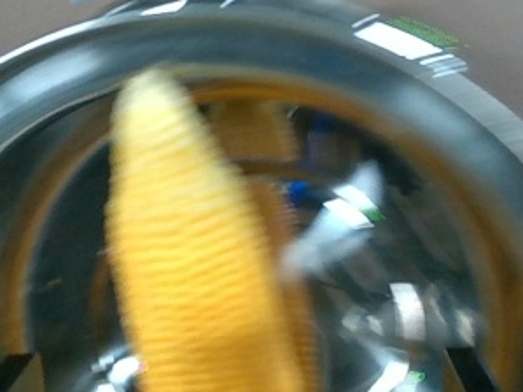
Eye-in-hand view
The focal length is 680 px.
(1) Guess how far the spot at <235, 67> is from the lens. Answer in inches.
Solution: roughly 7.4 inches
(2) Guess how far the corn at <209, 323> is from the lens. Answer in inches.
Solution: roughly 7.6 inches
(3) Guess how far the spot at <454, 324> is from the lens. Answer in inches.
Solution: roughly 9.4 inches
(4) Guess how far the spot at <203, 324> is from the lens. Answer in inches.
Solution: roughly 7.6 inches
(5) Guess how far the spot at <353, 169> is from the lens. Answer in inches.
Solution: roughly 9.3 inches
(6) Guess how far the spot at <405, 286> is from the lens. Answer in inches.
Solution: roughly 9.6 inches
